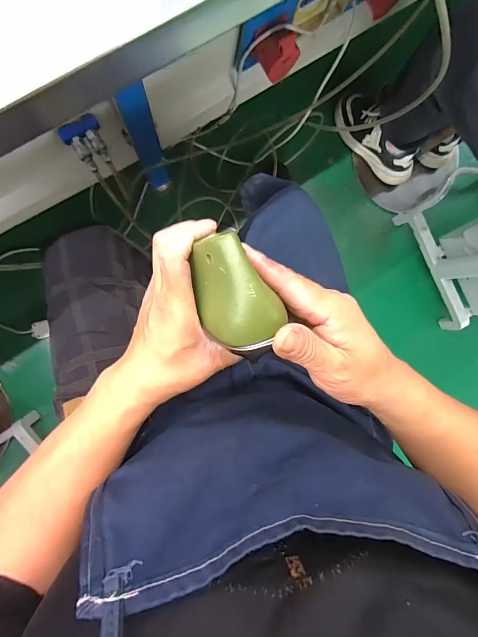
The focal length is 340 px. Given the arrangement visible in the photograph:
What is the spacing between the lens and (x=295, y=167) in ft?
3.450

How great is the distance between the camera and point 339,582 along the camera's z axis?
0.183 meters

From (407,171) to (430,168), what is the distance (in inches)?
5.50

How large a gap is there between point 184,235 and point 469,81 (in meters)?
0.657

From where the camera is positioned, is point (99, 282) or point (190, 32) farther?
point (99, 282)

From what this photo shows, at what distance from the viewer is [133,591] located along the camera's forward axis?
0.179m

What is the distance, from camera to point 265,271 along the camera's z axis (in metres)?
0.247

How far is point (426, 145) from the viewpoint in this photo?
0.965 meters

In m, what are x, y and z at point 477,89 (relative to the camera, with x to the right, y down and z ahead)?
(0.407, -0.391, 0.583)

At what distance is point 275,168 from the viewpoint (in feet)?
2.894

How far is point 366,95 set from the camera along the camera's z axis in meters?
0.943

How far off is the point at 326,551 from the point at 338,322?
0.141m

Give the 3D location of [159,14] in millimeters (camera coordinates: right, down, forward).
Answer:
(-65, -251, 281)

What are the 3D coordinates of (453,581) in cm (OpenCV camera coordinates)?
(11.4, 13.9, 18.1)

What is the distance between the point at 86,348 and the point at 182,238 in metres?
0.267

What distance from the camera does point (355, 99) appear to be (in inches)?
38.07

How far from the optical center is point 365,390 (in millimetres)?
247

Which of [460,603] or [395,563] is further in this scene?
[395,563]

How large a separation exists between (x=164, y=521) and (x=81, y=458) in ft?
0.308

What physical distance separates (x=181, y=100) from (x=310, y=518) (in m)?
0.777

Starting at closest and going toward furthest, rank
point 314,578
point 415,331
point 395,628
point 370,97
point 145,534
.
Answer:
1. point 395,628
2. point 314,578
3. point 145,534
4. point 370,97
5. point 415,331

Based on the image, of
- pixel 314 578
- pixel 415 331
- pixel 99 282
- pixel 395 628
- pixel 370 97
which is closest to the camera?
pixel 395 628

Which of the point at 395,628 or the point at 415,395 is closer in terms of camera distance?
the point at 395,628
